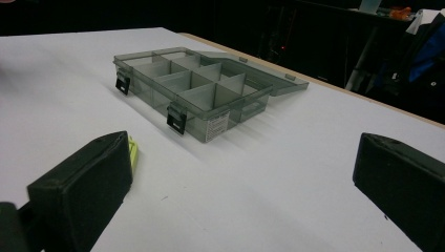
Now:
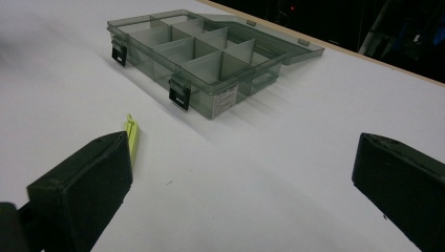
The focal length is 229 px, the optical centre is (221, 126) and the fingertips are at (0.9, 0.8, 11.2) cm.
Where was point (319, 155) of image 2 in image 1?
[305, 177]
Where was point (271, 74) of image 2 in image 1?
[259, 103]
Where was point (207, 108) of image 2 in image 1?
[201, 133]
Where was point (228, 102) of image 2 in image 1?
[220, 127]
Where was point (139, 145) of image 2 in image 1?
[138, 164]
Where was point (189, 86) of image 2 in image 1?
[185, 112]
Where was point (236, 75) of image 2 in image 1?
[228, 103]
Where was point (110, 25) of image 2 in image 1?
[116, 59]
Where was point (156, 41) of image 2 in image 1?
[157, 73]
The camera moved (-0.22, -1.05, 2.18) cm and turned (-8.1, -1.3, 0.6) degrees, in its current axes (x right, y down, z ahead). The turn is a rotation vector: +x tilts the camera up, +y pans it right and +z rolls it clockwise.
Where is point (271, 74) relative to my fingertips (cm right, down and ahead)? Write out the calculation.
Same point in image 1: (259, 103)
Lens distortion: small
Corrected for the turn = (259, 103) rotated by (8.1, 1.3, -0.6) degrees = (265, 69)
Shift in x = 265 - 271 = -6 px, too small to triangulate
Depth ≈ 25.8 cm
Right of the camera = (x - centre x) · depth / focal length = (271 - 221) · 25.8 / 229 = 5.6 cm
Down from the camera = (y - centre y) · depth / focal length = (74 - 126) · 25.8 / 229 = -5.9 cm
From the fingertips = (right, down, depth) - fingertips = (5.6, -5.9, 25.8) - (0.9, 0.8, 11.2) = (4.7, -6.7, 14.6) cm
If I closed now, would that point be between the fingertips? no
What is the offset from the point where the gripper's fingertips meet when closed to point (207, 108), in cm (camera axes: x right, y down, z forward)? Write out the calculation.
Same point in image 1: (201, 133)
Lens distortion: small
Corrected for the turn = (201, 133) rotated by (8.1, 1.3, -0.6) degrees = (206, 101)
Shift in y = 101 - 108 = -7 px, too small to triangulate
Depth ≈ 22.3 cm
Right of the camera = (x - centre x) · depth / focal length = (207 - 221) · 22.3 / 229 = -1.4 cm
Down from the camera = (y - centre y) · depth / focal length = (108 - 126) · 22.3 / 229 = -1.8 cm
From the fingertips = (right, down, depth) - fingertips = (-1.4, -1.8, 22.3) - (0.9, 0.8, 11.2) = (-2.3, -2.6, 11.1) cm
If I closed now, would that point be between the fingertips? no
